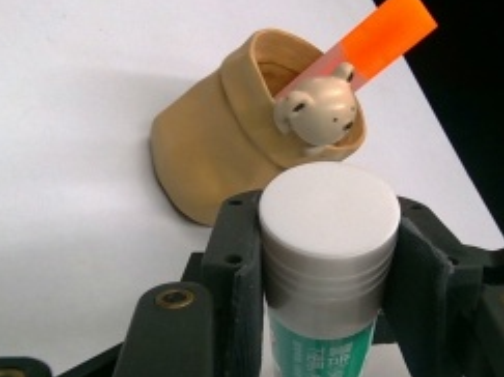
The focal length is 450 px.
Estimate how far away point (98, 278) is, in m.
0.182
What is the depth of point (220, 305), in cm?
7.8
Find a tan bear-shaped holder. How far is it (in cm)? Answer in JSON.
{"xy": [220, 150], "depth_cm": 19.6}
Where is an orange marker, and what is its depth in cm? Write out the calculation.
Location: (399, 23)
Edge pixels: (340, 39), (372, 75)
Apparent span = √((372 - 340)² + (75 - 39)²) = 48 px
Physical span ≈ 2.3 cm
Depth = focal length × physical span / apparent span = 450 × 2.3 / 48 = 21.6 cm
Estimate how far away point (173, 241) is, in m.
0.214
